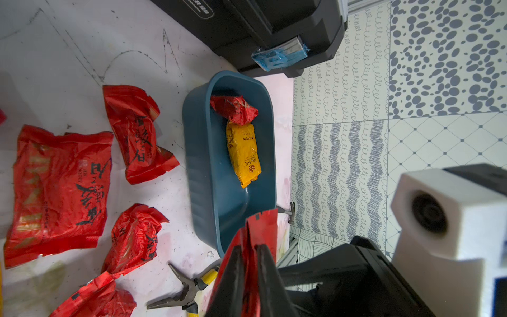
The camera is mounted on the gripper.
> If this photo were printed on thin paper and viewed from the front, which side would the outermost red packet at (132, 234) be on, left or right?
left
> With y growing downward, would a filter keeping objects whose y is greater than the y of the outermost red packet at (132, 234) keep the red sachet at (132, 110)?
no
